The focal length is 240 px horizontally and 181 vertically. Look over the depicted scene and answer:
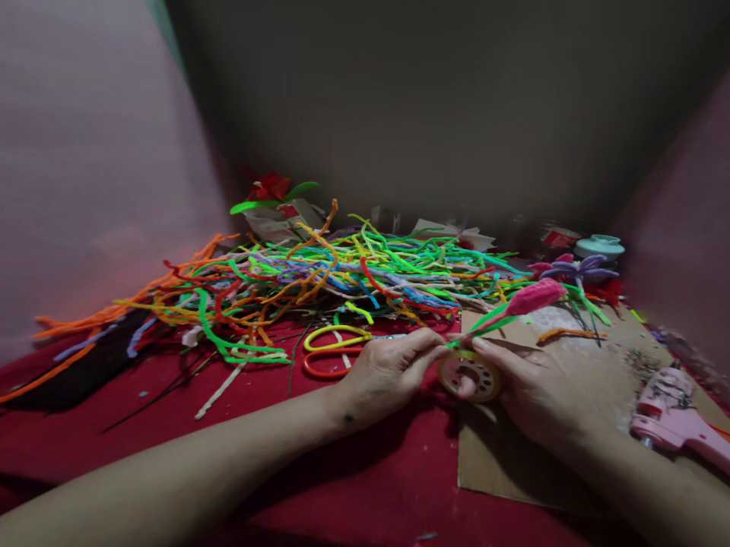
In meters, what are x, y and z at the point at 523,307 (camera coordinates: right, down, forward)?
(0.134, 0.039, 0.184)

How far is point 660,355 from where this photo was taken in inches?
9.38

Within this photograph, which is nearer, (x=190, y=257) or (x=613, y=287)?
(x=613, y=287)

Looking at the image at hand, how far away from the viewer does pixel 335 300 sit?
394 millimetres

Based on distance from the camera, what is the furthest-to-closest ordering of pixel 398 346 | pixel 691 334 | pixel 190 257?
pixel 190 257
pixel 691 334
pixel 398 346

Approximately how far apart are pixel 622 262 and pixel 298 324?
53.3 centimetres

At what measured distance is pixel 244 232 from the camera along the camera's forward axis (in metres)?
0.583

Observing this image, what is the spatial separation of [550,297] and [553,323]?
18.7 cm

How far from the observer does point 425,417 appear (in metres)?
0.229

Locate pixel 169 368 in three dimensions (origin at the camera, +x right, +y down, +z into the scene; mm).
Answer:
(-221, 146, 328)

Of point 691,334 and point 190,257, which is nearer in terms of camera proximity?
point 691,334

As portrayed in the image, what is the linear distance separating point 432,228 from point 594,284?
1.026ft

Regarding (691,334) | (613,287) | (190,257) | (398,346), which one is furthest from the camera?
(190,257)

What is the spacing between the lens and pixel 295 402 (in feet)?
0.673

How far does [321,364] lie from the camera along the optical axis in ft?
0.981

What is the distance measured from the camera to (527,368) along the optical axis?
0.166 m

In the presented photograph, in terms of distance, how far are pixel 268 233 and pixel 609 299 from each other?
66.0cm

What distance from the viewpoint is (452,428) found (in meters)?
0.213

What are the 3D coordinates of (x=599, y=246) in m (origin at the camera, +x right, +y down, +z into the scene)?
(0.383, -0.059, 0.331)

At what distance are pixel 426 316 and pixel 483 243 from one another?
27.4cm

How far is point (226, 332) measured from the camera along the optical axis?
0.357m

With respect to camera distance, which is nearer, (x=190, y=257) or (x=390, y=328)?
(x=390, y=328)

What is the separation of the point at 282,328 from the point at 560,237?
1.623 ft
